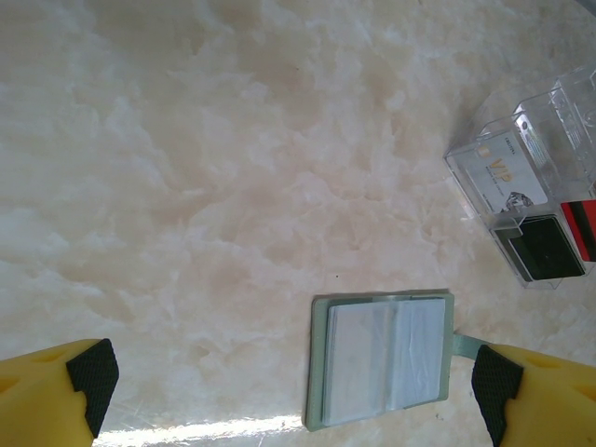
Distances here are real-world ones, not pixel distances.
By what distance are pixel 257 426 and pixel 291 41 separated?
28.8cm

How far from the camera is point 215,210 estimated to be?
9.87 inches

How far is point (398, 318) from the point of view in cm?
32.0

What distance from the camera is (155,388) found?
0.23 metres

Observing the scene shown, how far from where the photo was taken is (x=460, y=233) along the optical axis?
1.202 feet

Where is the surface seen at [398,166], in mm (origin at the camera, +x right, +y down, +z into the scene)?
(95, -54, 326)

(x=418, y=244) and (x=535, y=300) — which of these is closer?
(x=418, y=244)

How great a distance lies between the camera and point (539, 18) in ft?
1.38

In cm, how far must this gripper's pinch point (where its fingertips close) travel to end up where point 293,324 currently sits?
19.1

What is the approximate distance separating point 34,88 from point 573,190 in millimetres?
444

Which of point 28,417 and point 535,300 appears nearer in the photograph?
point 28,417

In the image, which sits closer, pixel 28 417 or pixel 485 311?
pixel 28 417

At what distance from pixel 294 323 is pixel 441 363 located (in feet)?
0.54

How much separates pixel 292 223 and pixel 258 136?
6.9 centimetres

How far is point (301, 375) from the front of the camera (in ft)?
0.93

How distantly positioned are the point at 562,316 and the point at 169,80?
52.3cm

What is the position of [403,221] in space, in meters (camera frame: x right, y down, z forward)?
(0.101, -0.005, 0.330)

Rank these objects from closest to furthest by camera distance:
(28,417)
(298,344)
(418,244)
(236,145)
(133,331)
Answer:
(28,417) < (133,331) < (236,145) < (298,344) < (418,244)

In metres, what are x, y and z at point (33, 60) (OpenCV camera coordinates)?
(-0.144, -0.092, 0.201)

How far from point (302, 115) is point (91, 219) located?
0.16 metres

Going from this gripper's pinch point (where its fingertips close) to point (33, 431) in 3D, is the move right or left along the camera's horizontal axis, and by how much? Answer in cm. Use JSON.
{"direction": "left", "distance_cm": 4.8}

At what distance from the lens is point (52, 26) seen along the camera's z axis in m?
0.20

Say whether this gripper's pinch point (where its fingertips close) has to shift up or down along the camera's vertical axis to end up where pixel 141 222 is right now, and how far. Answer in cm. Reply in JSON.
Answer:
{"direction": "up", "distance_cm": 3.7}

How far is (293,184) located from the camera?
27.8cm

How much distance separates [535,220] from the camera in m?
0.36

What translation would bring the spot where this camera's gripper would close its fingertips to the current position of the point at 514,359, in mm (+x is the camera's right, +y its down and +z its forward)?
(48, -5, -15)

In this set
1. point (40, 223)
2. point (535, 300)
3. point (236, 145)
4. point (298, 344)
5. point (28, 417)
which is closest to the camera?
point (28, 417)
